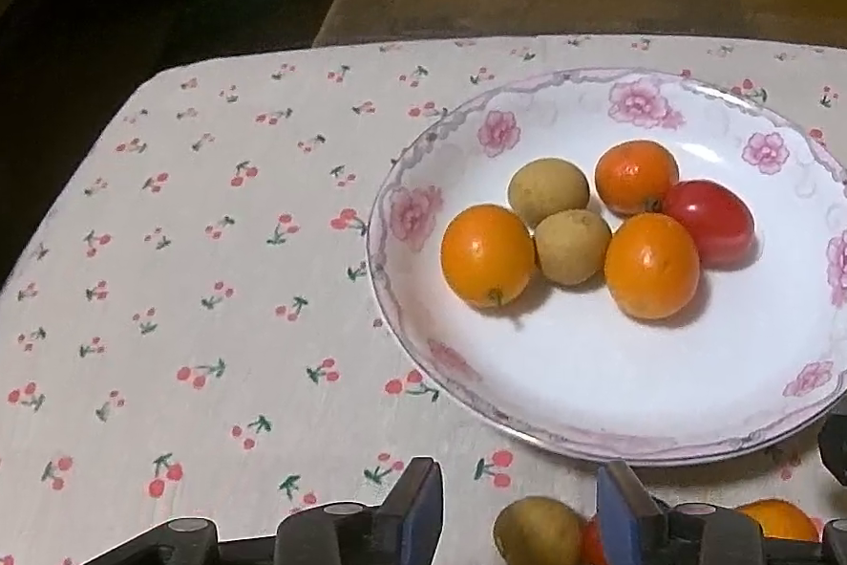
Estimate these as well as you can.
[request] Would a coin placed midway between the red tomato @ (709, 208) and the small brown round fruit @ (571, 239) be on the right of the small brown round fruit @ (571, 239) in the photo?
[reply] Yes.
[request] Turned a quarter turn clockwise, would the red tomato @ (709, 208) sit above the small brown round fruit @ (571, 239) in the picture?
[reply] No.
